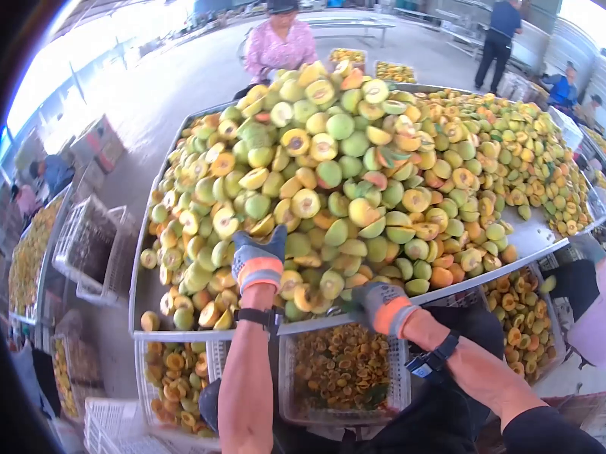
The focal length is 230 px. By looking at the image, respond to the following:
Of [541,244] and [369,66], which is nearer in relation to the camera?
[541,244]

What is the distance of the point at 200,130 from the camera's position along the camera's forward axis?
597 millimetres

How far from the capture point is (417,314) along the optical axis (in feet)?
1.106

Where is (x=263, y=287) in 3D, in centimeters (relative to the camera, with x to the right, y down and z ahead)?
(-6.8, 9.9, 37.5)

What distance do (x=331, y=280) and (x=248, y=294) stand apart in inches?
7.62

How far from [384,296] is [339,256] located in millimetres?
159

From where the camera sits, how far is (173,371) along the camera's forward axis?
0.578 meters

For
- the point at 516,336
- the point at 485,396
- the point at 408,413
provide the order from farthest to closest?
the point at 516,336, the point at 408,413, the point at 485,396

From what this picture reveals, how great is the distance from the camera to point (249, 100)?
561 millimetres

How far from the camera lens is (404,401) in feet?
1.511

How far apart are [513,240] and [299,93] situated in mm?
787

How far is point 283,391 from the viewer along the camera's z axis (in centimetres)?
50.5

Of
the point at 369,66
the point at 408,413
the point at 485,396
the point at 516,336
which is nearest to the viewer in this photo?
the point at 485,396

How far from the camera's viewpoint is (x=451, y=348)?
0.903ft

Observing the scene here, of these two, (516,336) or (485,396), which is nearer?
(485,396)

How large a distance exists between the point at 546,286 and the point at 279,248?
96.8cm

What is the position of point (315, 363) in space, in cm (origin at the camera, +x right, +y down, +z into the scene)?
(2.7, 45.6, 68.4)

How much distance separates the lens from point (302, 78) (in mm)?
447

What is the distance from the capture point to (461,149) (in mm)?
563

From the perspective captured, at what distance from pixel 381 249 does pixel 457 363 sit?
0.976 ft

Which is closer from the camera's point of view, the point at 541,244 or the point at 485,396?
the point at 485,396

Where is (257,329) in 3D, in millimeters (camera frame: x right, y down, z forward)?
(-76, 157, 335)

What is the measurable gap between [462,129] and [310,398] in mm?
1008
